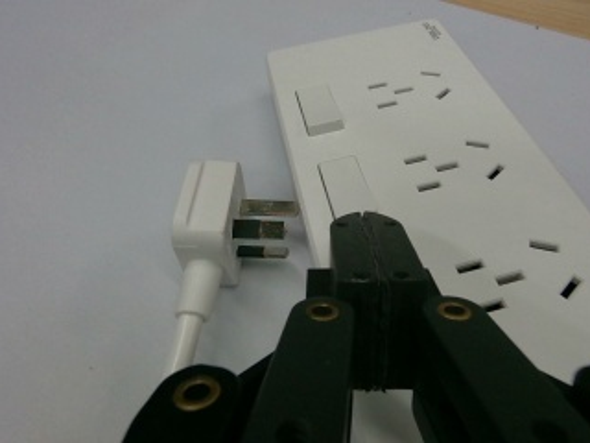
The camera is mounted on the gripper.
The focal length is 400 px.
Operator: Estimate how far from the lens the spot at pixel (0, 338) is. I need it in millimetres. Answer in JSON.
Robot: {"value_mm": 151}
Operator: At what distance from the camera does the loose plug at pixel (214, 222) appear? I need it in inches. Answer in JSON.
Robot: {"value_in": 4.9}
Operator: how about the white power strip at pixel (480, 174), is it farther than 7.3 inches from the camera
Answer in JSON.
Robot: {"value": false}
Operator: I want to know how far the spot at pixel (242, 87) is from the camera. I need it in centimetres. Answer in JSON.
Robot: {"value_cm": 22.1}
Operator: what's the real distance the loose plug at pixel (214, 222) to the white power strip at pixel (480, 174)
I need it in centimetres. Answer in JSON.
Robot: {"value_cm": 8.8}
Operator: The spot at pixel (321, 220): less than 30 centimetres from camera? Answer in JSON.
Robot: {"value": true}
